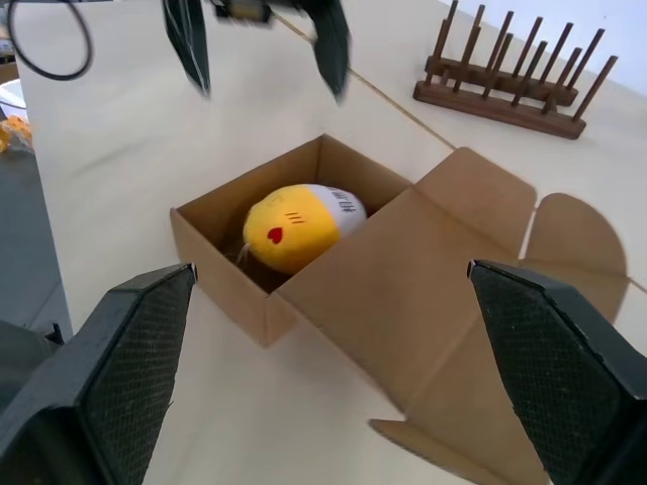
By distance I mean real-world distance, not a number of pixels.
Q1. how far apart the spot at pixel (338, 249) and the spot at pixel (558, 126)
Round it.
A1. around 39 centimeters

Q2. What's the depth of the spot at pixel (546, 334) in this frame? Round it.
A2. around 7 centimeters

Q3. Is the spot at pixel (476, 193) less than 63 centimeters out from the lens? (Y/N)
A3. Y

